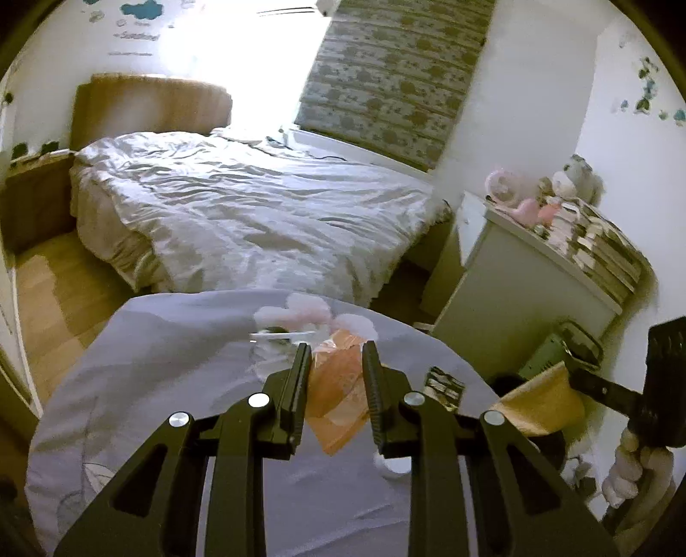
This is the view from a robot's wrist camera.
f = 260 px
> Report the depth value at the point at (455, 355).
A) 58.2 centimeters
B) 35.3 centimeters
B
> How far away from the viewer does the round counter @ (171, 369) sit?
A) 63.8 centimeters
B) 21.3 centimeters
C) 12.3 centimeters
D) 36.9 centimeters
B
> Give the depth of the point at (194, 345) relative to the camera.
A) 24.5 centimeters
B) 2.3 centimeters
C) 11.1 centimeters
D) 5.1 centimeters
A
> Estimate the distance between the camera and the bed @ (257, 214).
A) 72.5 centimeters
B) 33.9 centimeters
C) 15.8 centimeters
A
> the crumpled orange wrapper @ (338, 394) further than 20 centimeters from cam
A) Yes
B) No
B
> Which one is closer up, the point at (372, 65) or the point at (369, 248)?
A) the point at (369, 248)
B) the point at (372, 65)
A
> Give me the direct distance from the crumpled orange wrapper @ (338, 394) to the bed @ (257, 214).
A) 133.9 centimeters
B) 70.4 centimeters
B
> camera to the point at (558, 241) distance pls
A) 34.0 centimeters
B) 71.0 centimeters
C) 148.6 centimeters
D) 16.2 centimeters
B
